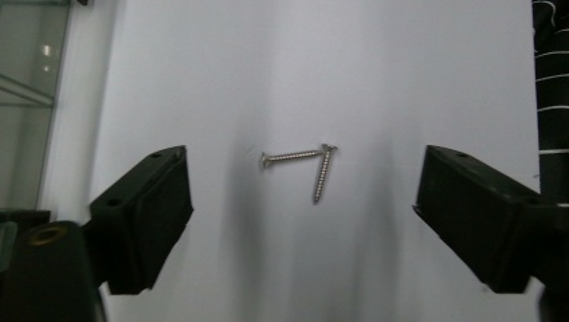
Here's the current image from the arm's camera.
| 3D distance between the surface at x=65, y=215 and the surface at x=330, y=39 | 13.8 centimeters |
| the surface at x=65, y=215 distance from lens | 12.3 centimeters |
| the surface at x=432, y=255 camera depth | 11.7 centimeters |
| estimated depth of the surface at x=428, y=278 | 11.6 centimeters |
